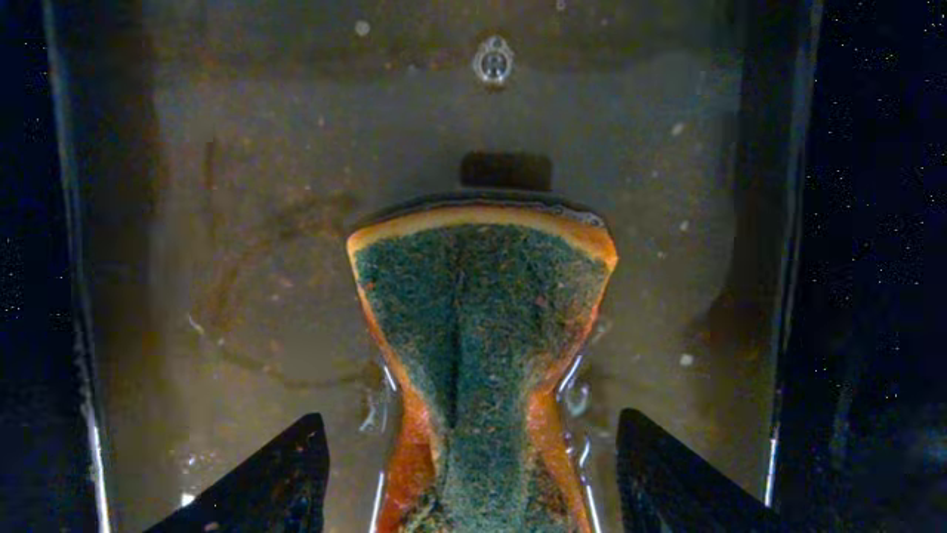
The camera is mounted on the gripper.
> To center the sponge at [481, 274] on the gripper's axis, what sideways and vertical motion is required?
right by 0.1 inches; up by 1.1 inches
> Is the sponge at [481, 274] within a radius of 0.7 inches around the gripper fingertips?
no
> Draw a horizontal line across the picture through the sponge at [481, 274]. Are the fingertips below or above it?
below
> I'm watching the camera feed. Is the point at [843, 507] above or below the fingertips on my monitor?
below
